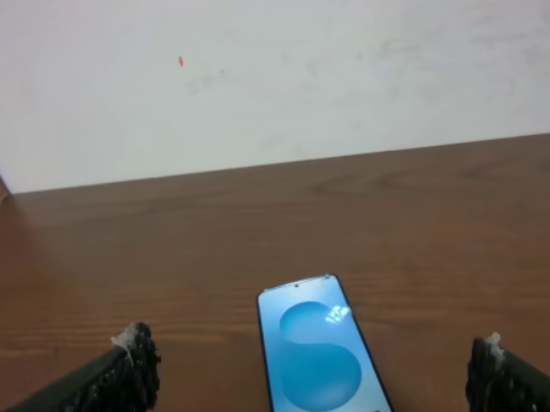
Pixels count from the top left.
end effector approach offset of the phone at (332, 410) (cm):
10.3
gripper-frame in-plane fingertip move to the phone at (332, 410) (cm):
right by 1.1, down by 14.4
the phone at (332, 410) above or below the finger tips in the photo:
below
